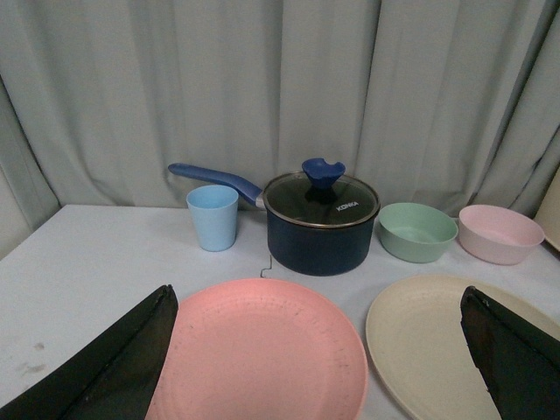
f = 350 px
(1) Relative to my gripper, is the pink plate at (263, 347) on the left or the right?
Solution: Left, as far as I can tell.
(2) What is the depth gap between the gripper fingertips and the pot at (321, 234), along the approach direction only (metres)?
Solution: Roughly 0.304 m.
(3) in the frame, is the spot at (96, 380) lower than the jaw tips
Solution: Yes.
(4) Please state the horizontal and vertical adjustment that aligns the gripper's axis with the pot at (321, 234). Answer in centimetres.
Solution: You'd move 4.6 cm right and 17.9 cm down.
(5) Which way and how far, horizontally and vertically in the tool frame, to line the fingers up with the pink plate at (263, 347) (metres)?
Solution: Move 0.026 m left and 0.255 m down.
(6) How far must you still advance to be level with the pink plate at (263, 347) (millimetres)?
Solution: Roughly 186 mm.
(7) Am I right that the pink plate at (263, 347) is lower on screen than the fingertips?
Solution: Yes.
